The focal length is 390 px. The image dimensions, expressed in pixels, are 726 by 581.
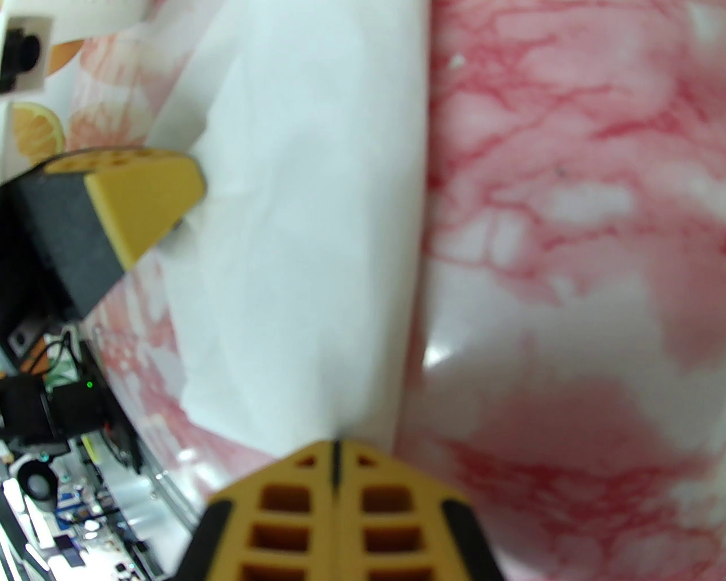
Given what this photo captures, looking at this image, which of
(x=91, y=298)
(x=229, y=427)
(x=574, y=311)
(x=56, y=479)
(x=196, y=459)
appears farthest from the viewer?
(x=56, y=479)

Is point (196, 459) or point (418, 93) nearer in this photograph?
point (418, 93)

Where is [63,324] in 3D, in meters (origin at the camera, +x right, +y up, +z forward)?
(-0.124, -0.016, 0.119)

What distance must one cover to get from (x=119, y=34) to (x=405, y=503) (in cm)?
36.0

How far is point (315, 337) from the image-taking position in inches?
3.65

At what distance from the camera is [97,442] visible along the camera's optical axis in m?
0.528

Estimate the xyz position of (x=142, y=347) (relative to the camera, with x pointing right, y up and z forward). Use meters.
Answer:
(-0.140, -0.038, 0.211)

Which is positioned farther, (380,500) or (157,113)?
(157,113)

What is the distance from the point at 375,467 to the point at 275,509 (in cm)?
2.4

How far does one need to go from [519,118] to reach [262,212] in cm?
7.0

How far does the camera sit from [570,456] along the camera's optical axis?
0.217 ft

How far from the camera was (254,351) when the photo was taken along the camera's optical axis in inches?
4.39

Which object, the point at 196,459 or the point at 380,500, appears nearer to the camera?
the point at 380,500

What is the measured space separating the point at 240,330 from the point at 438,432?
67 mm

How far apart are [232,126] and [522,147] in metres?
0.084

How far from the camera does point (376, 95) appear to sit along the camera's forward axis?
0.231 feet

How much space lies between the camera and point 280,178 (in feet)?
0.303

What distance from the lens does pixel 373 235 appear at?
0.256 ft

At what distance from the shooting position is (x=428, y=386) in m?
0.087

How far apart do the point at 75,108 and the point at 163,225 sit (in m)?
0.427

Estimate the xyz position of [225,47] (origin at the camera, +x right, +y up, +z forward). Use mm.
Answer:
(-50, 90, 113)

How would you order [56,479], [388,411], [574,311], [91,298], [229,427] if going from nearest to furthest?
[574,311], [388,411], [91,298], [229,427], [56,479]

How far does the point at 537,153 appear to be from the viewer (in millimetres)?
63
